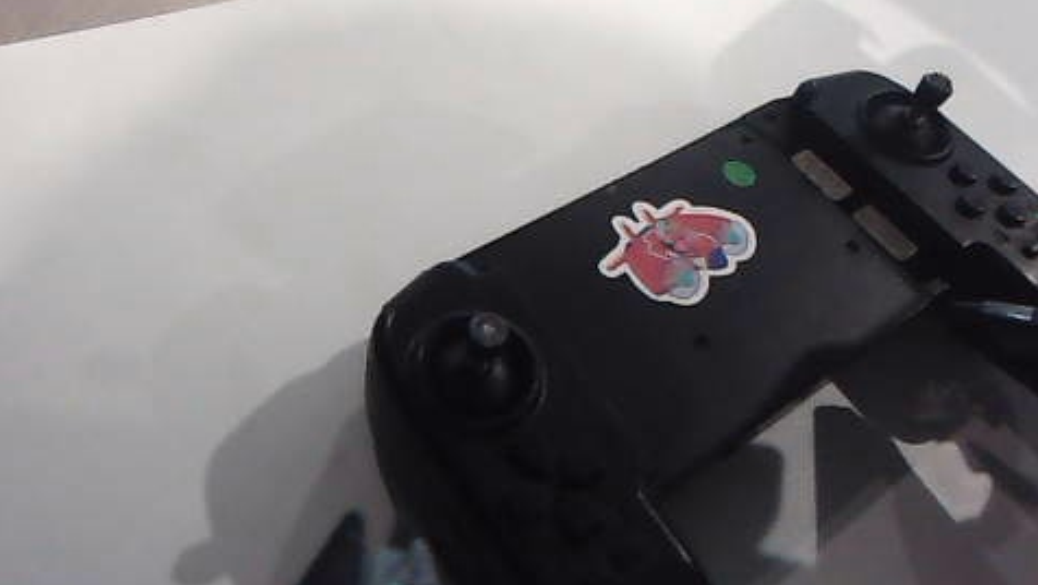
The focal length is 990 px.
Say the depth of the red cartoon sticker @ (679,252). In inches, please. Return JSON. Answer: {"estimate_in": 11.2}
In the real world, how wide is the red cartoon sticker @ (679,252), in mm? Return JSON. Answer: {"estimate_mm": 36}
